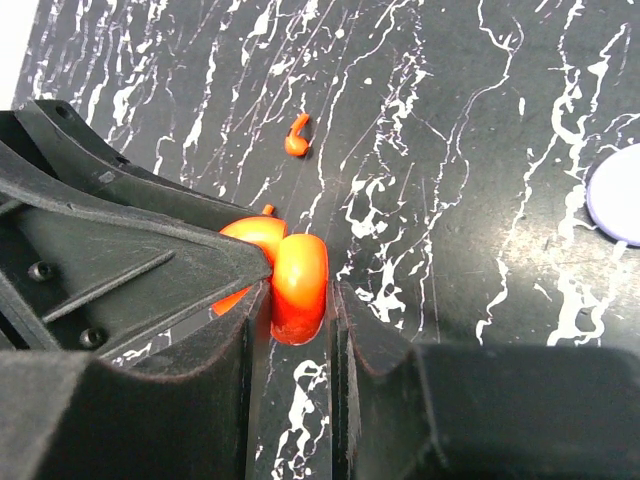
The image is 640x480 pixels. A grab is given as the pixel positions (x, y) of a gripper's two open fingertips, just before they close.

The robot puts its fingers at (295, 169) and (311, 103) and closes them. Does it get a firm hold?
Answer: Yes

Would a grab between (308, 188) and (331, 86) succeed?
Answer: No

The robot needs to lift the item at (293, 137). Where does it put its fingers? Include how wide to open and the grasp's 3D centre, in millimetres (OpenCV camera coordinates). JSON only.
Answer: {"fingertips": [[293, 175], [312, 97]], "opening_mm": 59, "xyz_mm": [-13, -80, 292]}

